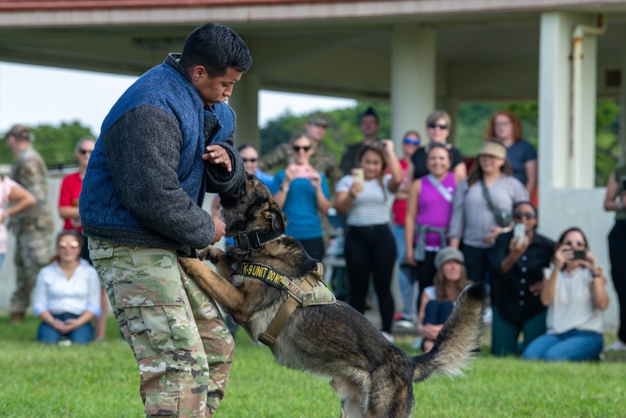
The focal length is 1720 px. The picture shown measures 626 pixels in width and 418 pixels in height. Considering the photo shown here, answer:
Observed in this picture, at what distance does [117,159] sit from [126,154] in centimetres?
7

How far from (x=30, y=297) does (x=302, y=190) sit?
725cm

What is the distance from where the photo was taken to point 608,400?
12501 millimetres

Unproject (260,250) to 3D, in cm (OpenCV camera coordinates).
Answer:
(-27, 21, 887)

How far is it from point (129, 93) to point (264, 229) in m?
1.88

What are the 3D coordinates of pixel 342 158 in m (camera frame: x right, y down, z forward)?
(0.39, -0.68, 22.96)

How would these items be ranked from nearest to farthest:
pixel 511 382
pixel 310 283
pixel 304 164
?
pixel 310 283 < pixel 511 382 < pixel 304 164

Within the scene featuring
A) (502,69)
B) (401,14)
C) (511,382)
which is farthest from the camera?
(502,69)

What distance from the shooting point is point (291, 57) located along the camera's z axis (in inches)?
1163

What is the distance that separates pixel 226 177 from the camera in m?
7.78

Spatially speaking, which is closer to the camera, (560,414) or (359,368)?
(359,368)

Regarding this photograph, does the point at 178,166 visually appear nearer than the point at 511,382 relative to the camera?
Yes

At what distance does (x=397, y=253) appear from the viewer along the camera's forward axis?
1850 cm

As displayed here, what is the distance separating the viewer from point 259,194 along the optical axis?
29.2 feet

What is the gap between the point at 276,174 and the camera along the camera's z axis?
1825cm

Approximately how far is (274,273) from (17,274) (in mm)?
13813

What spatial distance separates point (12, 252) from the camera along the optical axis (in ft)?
81.4

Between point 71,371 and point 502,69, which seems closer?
point 71,371

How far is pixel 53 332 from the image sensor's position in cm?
1840

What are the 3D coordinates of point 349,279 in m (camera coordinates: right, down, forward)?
(0.38, 0.74, 18.00)

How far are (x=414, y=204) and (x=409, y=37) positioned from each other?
240 inches

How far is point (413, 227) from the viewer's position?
18.5 meters

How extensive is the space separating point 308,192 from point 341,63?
2014 centimetres
